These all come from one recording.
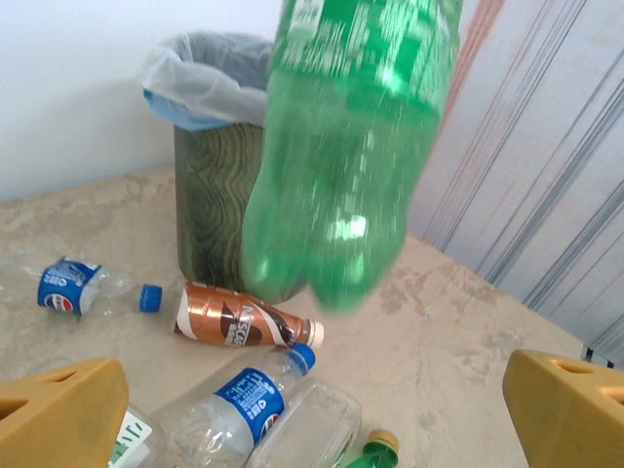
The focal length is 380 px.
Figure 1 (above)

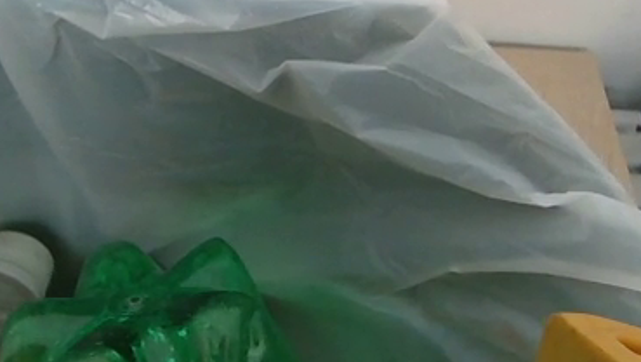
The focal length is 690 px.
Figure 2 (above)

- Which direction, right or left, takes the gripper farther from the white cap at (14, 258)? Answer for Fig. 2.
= right
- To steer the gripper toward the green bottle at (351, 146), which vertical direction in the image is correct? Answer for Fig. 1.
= up
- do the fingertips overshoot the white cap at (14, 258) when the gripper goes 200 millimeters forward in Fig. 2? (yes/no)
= yes
